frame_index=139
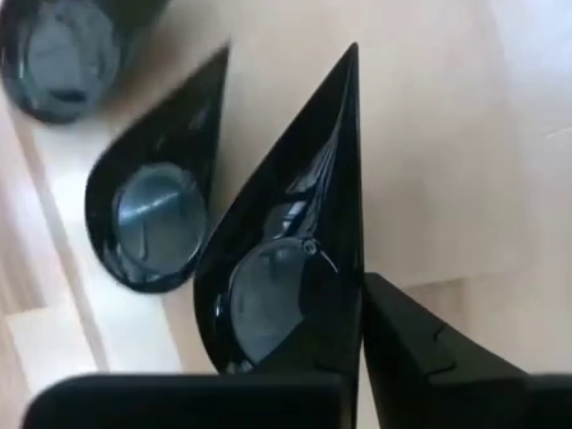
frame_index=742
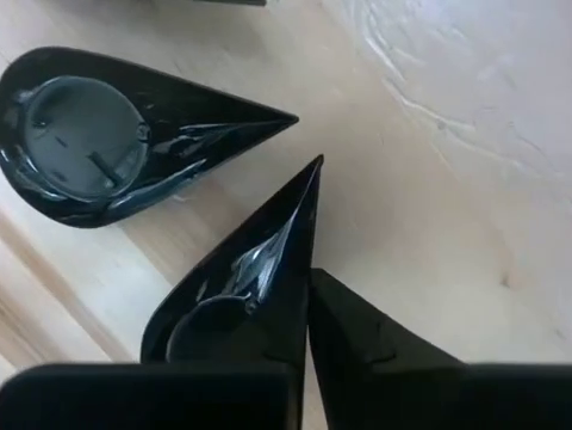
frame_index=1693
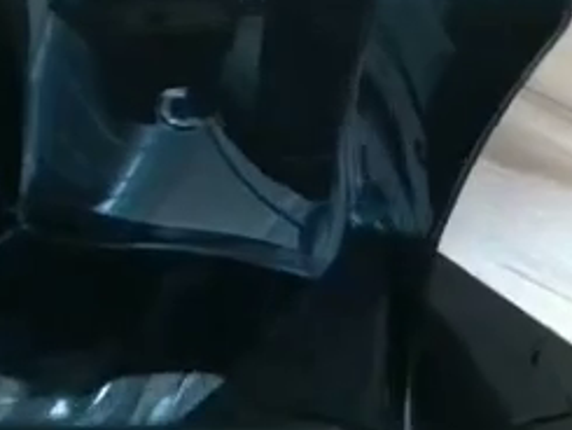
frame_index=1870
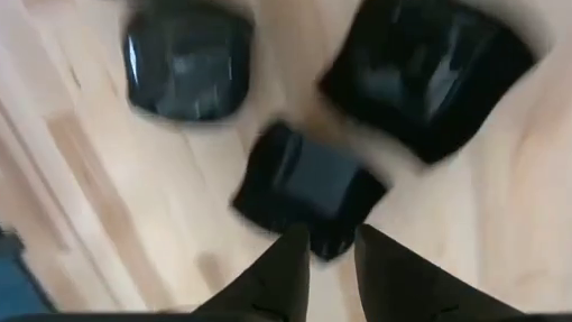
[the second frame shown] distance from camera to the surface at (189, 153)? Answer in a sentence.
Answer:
It's roughly 9.8 centimetres from the lens.
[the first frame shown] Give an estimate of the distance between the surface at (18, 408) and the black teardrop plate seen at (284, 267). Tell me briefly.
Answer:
Roughly 20.9 centimetres in a straight line.
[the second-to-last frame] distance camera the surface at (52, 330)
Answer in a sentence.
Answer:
The depth is 12.4 centimetres.
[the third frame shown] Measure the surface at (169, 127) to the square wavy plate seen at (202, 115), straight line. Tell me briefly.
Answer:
Around 0.5 centimetres, point to point.
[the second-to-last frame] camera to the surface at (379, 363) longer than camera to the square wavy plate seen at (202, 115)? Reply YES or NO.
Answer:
NO
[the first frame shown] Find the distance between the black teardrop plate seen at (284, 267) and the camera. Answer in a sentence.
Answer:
I'd say 10.8 centimetres.
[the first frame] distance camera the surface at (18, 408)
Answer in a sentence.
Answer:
The surface at (18, 408) sits about 23.2 centimetres away.
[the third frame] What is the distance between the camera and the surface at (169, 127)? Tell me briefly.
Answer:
Maybe 11.3 centimetres.
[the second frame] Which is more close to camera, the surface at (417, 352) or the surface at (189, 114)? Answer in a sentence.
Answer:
The surface at (417, 352) is closest.
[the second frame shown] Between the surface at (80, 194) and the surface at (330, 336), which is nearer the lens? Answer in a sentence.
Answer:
That would be the surface at (330, 336).
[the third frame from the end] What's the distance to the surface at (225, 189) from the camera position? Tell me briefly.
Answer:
12.4 centimetres.
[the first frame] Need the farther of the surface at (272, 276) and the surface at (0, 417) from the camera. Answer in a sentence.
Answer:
It's the surface at (0, 417).
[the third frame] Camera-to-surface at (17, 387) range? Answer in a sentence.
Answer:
The depth is 12.7 centimetres.
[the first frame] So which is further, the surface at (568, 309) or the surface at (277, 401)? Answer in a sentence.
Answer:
The surface at (568, 309) lies farther out.
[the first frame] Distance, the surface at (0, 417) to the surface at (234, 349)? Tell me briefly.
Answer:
approx 20.8 centimetres
